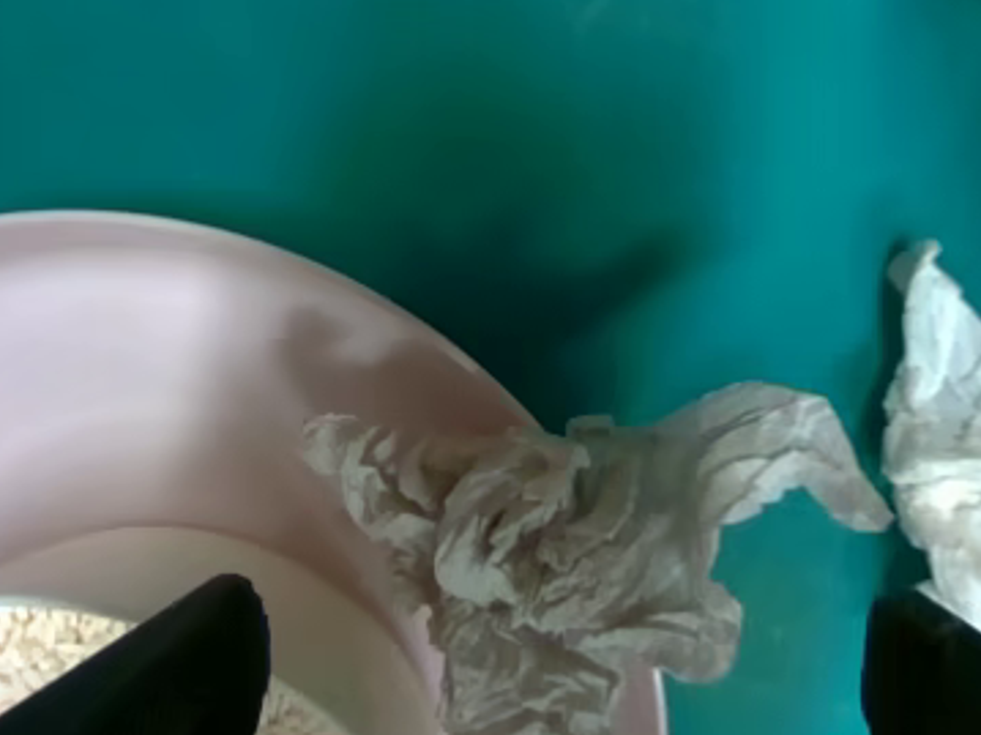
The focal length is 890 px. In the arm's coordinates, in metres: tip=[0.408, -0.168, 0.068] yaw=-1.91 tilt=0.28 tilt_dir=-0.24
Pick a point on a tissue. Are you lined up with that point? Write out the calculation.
Tissue: at (545, 528)
Going straight down, the gripper lands at: (568, 506)
Gap right in the picture ≈ -0.003 m
Gap up in the picture ≈ -0.003 m
Picture right, in the arm's axes = (cos(yaw), sin(yaw)) = (cos(-1.91), sin(-1.91)) = (-0.333, -0.943)
Picture up, in the arm's axes = (-sin(yaw), cos(yaw)) = (0.943, -0.333)
Move = gap right · picture right + gap up · picture up = -0.003 · (-0.333, -0.943) + (-0.003) · (0.943, -0.333) = (-0.002, 0.004) m
New position = tip + move = (0.408, -0.168) + (-0.002, 0.004) = (0.406, -0.164) m
Length of the move = √((-0.002)² + 0.004²) = 0.004 m
Lined up (within 0.02 m)? 0.004 < 0.02, so yes
